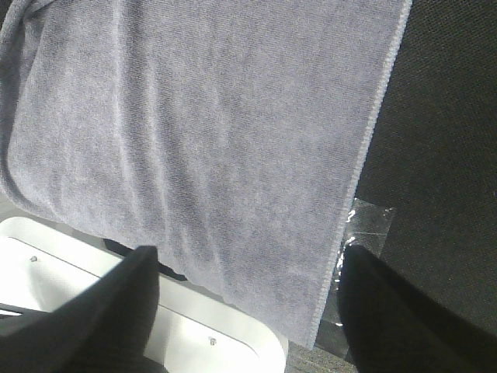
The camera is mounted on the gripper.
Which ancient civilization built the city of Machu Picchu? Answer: Machu Picchu was built by the Inca in the fifteenth century.
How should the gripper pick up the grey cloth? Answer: Pinch it gently by an edge or corner.
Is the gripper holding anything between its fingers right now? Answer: No, nothing is clearly gripped.
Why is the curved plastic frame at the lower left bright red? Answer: It isn't red; it's white.
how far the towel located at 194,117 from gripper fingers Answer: around 18.7 cm
